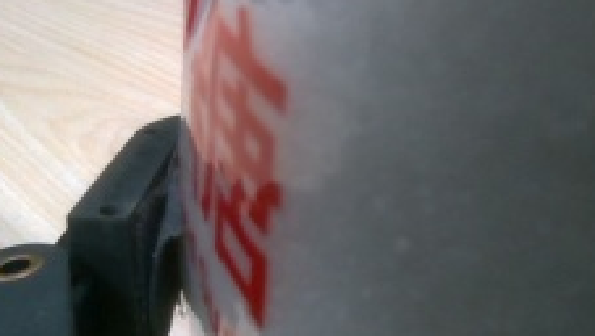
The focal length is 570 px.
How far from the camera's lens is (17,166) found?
0.228 m

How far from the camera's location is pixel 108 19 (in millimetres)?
352

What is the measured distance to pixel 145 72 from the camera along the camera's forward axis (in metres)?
0.292

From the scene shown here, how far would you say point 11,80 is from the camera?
0.949 feet

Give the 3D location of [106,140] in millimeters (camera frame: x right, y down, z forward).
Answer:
(-81, -12, 242)

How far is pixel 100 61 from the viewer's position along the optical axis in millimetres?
303

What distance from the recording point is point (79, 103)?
26.7 centimetres

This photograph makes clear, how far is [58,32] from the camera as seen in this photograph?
1.110ft

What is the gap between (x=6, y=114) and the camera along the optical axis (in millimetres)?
262

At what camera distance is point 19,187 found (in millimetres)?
217
